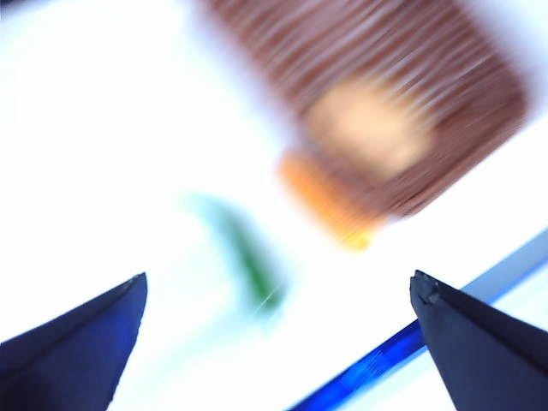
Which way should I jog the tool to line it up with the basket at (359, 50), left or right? right
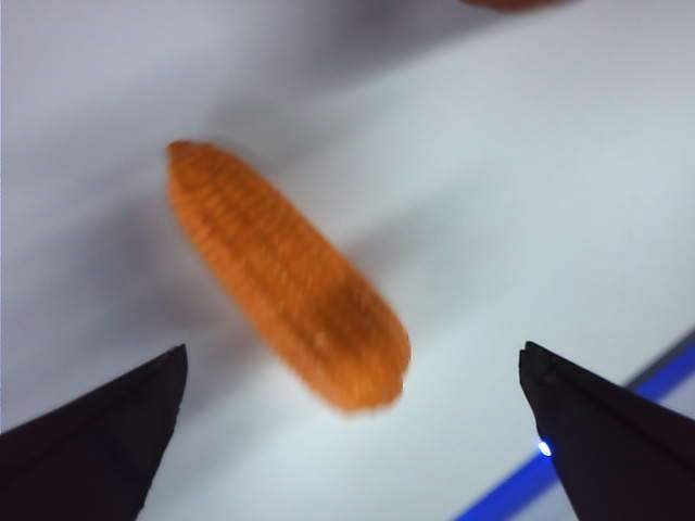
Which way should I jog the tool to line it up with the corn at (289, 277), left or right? left
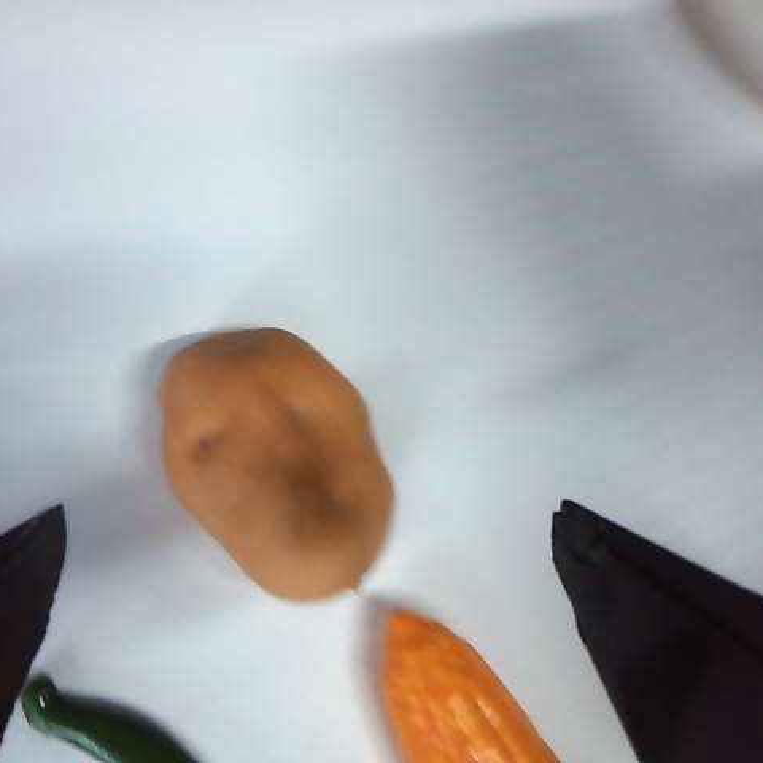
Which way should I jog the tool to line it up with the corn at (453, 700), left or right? right
